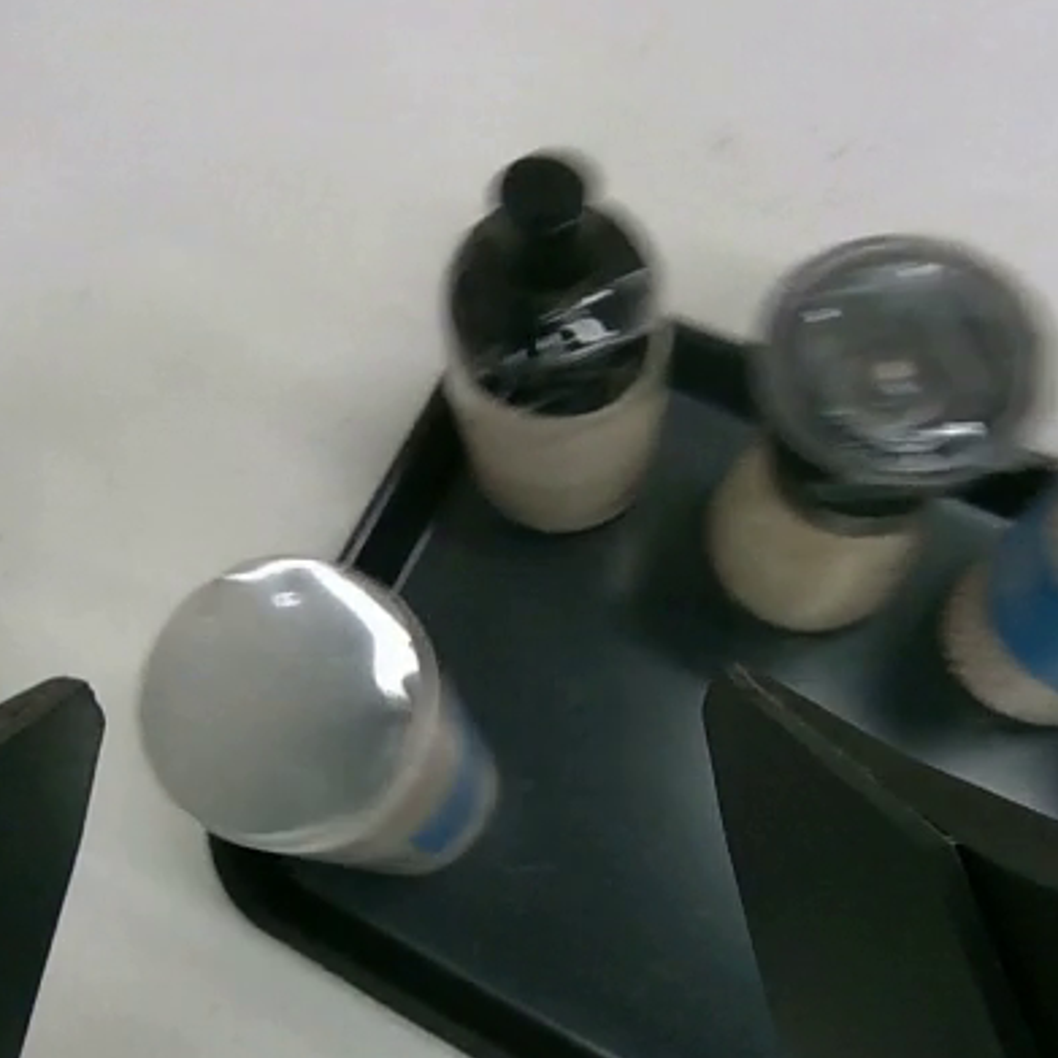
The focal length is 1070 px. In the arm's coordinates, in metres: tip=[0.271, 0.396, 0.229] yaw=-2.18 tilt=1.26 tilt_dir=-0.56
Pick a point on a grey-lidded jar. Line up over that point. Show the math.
Grey-lidded jar: at (897, 366)
Spot straight below the gripper: (520, 860)
Error right in the image ≈ 0.097 m
Error up in the image ≈ 0.088 m
Image right, in the arm's axes = (cos(yaw), sin(yaw)) = (cos(-2.18), sin(-2.18)) = (-0.572, -0.820)
Image up, in the arm's axes = (-sin(yaw), cos(yaw)) = (0.820, -0.572)
Move = error right × image right + error up × image up = 0.097 × (-0.572, -0.820) + 0.088 × (0.820, -0.572) = (0.017, -0.130) m
New position = tip + move = (0.271, 0.396) + (0.017, -0.130) = (0.288, 0.266) m
Length of the move = √(0.017² + (-0.130)²) = 0.131 m
Lined up already (within 0.02 m)? 0.131 ≥ 0.02, so no
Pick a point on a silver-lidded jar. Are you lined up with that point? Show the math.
Silver-lidded jar: at (307, 726)
Spot straight below the gripper: (520, 860)
Error right in the image ≈ -0.028 m
Error up in the image ≈ 0.009 m
Image right, in the arm's axes = (cos(yaw), sin(yaw)) = (cos(-2.18), sin(-2.18)) = (-0.572, -0.820)
Image up, in the arm's axes = (-sin(yaw), cos(yaw)) = (0.820, -0.572)
Move = error right × image right + error up × image up = -0.028 × (-0.572, -0.820) + 0.009 × (0.820, -0.572) = (0.023, 0.018) m
New position = tip + move = (0.271, 0.396) + (0.023, 0.018) = (0.294, 0.414) m
Length of the move = √(0.023² + 0.018²) = 0.029 m
Lined up (within 0.02 m)? 0.029 ≥ 0.02, so no
